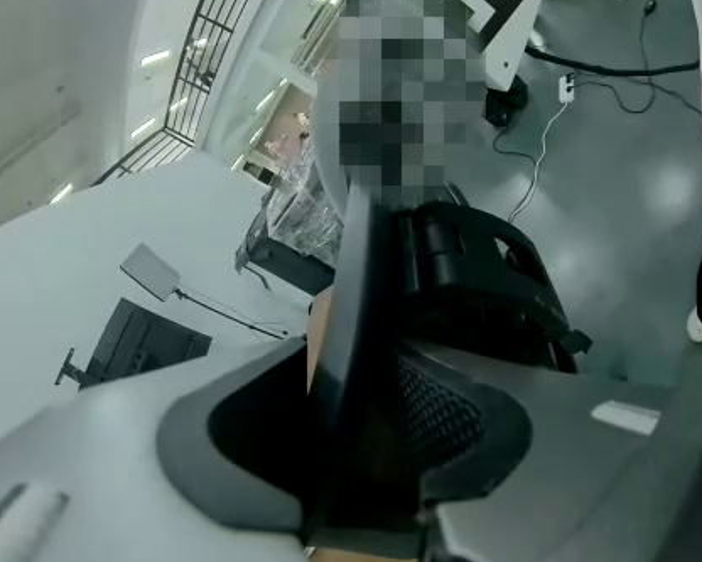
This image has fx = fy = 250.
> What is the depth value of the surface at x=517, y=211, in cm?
116.3 cm
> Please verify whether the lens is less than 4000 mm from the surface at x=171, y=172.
yep
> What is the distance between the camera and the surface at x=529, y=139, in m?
1.142 m
